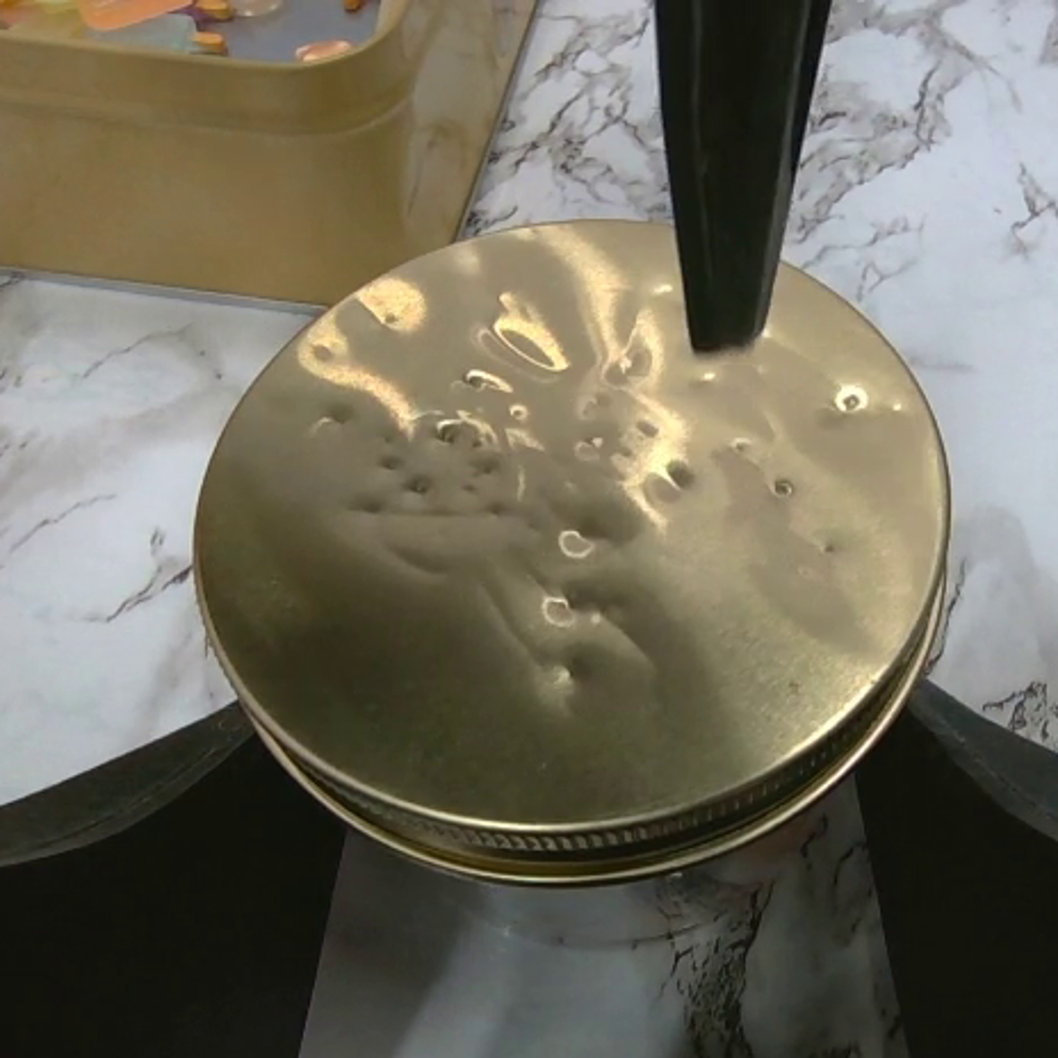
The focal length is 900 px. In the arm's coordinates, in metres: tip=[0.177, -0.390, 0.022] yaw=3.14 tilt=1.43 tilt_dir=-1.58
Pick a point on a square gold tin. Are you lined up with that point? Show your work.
Square gold tin: pixel (76, 158)
Spot straight below the gripper: (613, 670)
Offset right in the picture ~ -0.105 m
Offset up in the picture ~ 0.093 m
Picture right, in the arm's axes = (cos(yaw), sin(yaw)) = (cos(3.14), sin(3.14)) = (-1.000, 0.002)
Picture up, in the arm's axes = (-sin(yaw), cos(yaw)) = (-0.002, -1.000)
Move = offset right * picture right + offset up * picture up = -0.105 * (-1.000, 0.002) + 0.093 * (-0.002, -1.000) = (0.105, -0.093) m
Target = tip + move = (0.177, -0.390) + (0.105, -0.093) = (0.282, -0.483) m
Distance to move = sqrt(0.105**2 + (-0.093)**2) = 0.140 m
Lined up (within 0.02 m)? 0.140 >= 0.02, so no
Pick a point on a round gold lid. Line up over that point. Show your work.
Round gold lid: pixel (566, 591)
Spot straight below the gripper: (613, 670)
Offset right in the picture ~ -0.005 m
Offset up in the picture ~ -0.018 m, ignoring height (the point only appears above the landing spot because of the viewpoint)
Picture right, in the arm's axes = (cos(yaw), sin(yaw)) = (cos(3.14), sin(3.14)) = (-1.000, 0.002)
Picture up, in the arm's axes = (-sin(yaw), cos(yaw)) = (-0.002, -1.000)
Move = offset right * picture right + offset up * picture up = -0.005 * (-1.000, 0.002) + (-0.018) * (-0.002, -1.000) = (0.005, 0.018) m
Target = tip + move = (0.177, -0.390) + (0.005, 0.018) = (0.182, -0.372) m
Distance to move = sqrt(0.005**2 + 0.018**2) = 0.019 m
Already lined up (within 0.02 m)? 0.019 < 0.02, so yes
